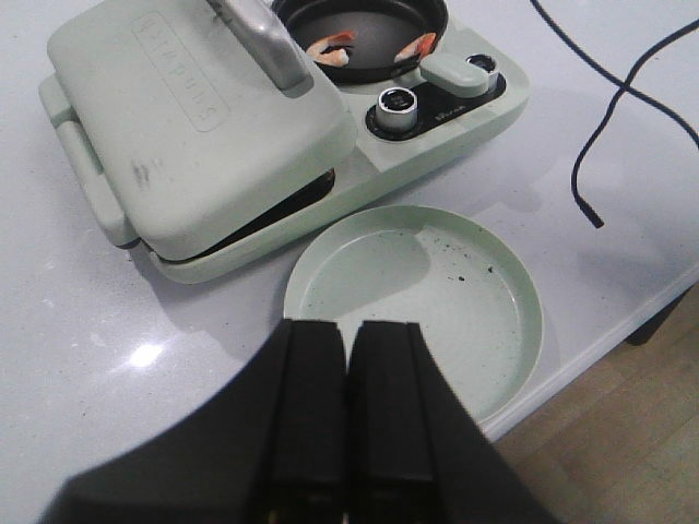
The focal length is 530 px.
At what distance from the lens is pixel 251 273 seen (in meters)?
0.427

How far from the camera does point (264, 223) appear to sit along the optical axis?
380 millimetres

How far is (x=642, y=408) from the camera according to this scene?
1.139m

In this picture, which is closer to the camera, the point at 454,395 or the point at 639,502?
the point at 454,395

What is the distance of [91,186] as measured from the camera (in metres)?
0.373

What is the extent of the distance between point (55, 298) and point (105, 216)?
0.107 metres

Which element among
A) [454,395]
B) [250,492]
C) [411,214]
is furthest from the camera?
[411,214]

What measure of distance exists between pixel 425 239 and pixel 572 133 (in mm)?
192

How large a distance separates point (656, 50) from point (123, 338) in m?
0.583

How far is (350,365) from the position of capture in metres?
0.108

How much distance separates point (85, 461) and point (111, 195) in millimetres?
173

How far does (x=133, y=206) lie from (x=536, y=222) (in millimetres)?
315

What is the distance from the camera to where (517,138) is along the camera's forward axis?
1.668 feet

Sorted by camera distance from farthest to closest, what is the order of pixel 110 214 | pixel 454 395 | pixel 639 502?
pixel 639 502
pixel 110 214
pixel 454 395

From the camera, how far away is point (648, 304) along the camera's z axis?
40.7 centimetres

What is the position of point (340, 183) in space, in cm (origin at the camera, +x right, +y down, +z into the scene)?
(-0.8, -4.1, 40.4)

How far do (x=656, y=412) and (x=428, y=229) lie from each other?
3.209 feet

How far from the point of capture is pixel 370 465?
0.071m

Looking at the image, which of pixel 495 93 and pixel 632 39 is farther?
pixel 632 39

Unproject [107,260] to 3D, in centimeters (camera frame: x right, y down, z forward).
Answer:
(-19.7, 1.8, 43.6)

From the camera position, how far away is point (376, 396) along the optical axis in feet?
0.287

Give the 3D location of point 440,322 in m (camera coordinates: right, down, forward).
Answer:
(0.067, 0.063, 0.396)
